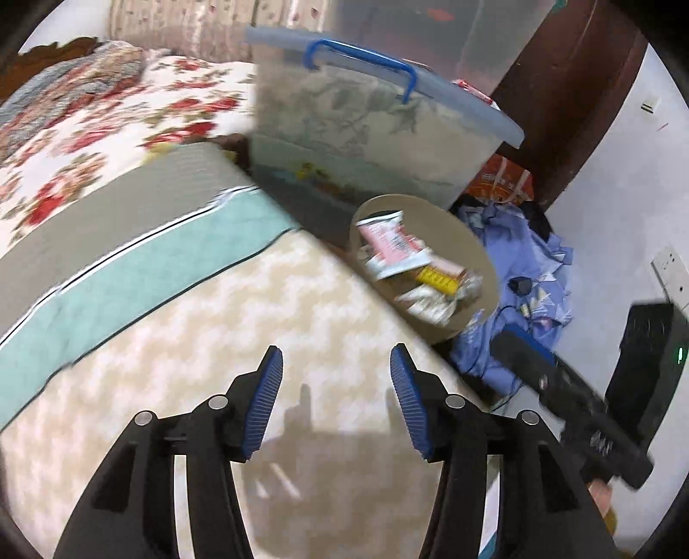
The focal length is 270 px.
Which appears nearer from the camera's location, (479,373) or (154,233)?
(154,233)

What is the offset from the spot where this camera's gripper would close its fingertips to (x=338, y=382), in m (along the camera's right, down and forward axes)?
(0.001, 0.031, 0.049)

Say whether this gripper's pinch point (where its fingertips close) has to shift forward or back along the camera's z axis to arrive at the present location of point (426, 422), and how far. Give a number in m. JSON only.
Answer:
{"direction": "back", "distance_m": 0.063}

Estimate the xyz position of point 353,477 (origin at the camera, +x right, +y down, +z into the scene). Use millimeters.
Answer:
(10, 124, 142)

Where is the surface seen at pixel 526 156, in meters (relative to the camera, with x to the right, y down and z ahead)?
(0.781, -0.550, 0.780)

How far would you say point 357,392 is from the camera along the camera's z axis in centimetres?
17.9

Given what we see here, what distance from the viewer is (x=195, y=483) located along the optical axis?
0.142ft

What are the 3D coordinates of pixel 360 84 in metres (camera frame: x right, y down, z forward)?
(0.031, -0.281, 0.281)

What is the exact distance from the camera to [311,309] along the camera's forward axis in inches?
8.21

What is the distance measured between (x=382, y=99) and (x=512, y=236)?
552 mm

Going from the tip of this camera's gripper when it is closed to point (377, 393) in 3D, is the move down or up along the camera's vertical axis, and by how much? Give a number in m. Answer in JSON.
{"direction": "down", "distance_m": 0.041}

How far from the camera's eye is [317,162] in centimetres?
41.3

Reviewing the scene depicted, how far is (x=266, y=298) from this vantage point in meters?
0.204

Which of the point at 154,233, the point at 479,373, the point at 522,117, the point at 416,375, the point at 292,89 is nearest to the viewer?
the point at 416,375

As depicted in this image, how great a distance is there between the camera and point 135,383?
133 millimetres

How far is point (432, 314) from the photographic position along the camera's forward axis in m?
0.280

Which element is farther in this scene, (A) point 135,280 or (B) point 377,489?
(A) point 135,280

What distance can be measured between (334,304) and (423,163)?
27.2cm

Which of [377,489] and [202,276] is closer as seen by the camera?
[377,489]

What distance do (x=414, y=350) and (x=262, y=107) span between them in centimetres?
44.5

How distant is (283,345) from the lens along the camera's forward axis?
18.5 centimetres

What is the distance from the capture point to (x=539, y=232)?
26.57 inches

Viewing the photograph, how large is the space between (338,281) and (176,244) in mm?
154

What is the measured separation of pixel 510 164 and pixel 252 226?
1064 millimetres

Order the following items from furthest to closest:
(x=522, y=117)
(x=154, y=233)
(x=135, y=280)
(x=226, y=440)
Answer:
(x=522, y=117)
(x=154, y=233)
(x=135, y=280)
(x=226, y=440)

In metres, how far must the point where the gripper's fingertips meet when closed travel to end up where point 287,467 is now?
0.083

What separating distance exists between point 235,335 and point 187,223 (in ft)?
0.437
